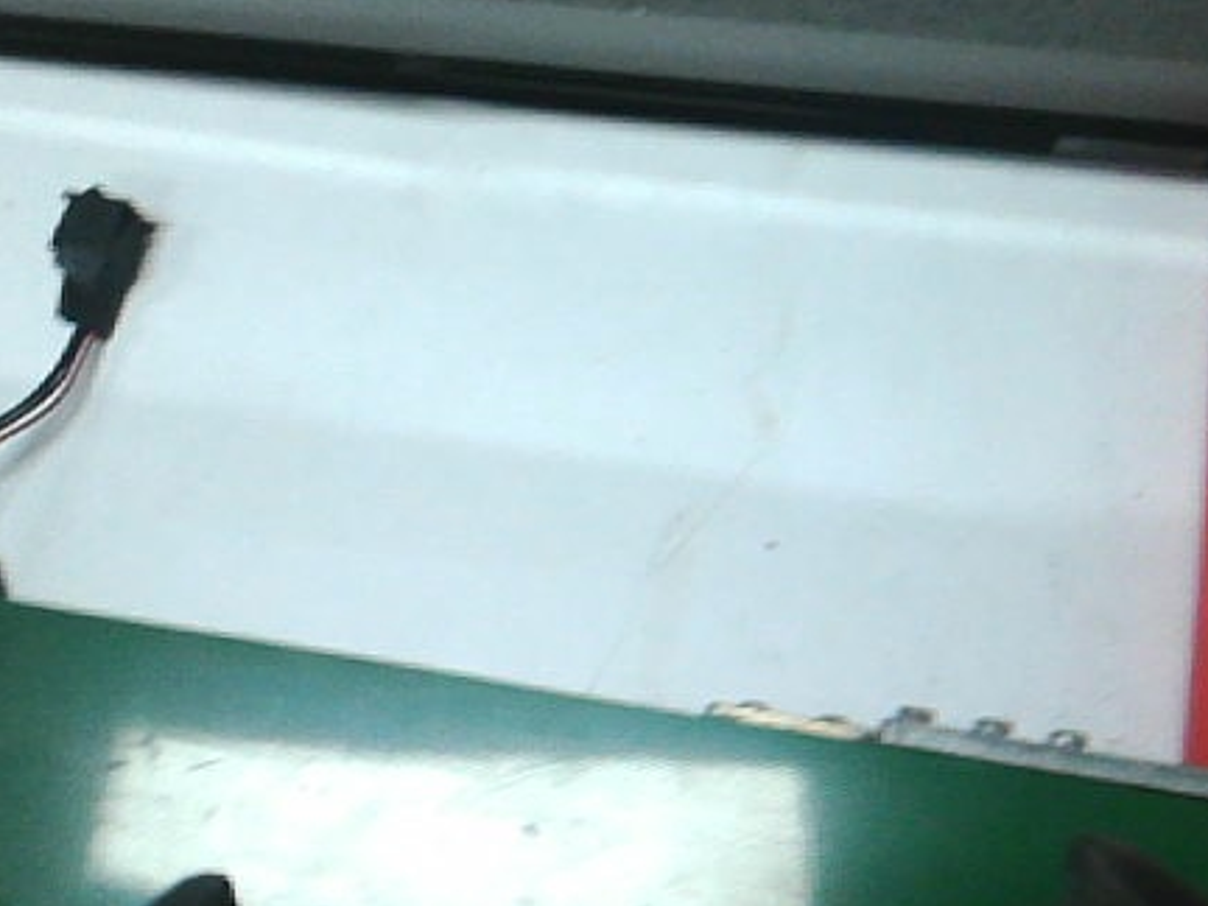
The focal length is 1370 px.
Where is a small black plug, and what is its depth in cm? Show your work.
Pixel: (102, 236)
Opposite edges: (66, 318), (118, 200)
Apparent span = √((118 - 66)² + (318 - 200)²) = 129 px
Actual span ≈ 3.5 cm
Depth = focal length · actual span / apparent span = 1370 · 3.5 / 129 = 37.2 cm
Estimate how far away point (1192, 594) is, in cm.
32.2
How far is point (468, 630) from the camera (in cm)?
34.2
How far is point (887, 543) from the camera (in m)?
0.336
